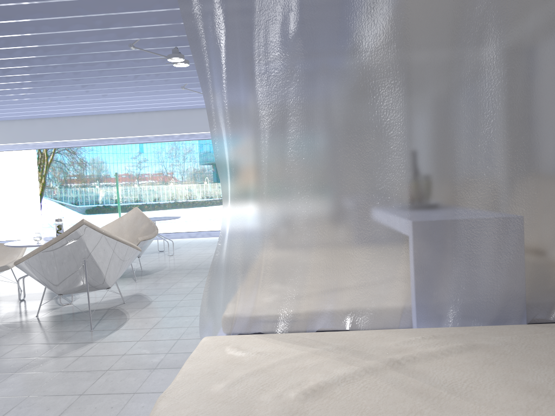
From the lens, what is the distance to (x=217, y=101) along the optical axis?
1.82 meters

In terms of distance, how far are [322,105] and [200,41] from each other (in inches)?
20.8

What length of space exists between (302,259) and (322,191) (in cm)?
26

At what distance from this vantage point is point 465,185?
5.88 ft

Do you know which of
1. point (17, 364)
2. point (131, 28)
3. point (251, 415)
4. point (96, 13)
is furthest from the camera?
point (131, 28)

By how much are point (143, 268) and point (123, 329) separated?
2.62 m

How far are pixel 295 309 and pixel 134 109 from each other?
26.6 feet

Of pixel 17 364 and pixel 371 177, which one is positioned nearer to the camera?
pixel 371 177

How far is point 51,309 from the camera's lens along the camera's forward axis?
395 centimetres

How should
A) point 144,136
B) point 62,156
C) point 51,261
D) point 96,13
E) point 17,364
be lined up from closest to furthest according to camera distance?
point 17,364, point 51,261, point 96,13, point 144,136, point 62,156

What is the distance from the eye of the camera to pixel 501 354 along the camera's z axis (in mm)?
1342

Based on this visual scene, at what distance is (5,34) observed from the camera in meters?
4.50

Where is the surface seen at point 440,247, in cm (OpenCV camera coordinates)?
(61, 15, 179)

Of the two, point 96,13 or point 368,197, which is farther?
point 96,13

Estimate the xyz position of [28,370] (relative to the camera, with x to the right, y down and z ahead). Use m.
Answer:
(-1.33, 0.87, 2.56)

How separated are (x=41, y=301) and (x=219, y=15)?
292 cm

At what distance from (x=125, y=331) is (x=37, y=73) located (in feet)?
13.7

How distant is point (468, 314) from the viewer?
1770mm

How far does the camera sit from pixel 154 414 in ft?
3.63

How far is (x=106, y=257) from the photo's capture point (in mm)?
3443

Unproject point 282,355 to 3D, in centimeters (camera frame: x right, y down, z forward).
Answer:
(2, 44, 143)

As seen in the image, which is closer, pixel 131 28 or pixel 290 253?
pixel 290 253

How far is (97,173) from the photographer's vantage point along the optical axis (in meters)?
11.0
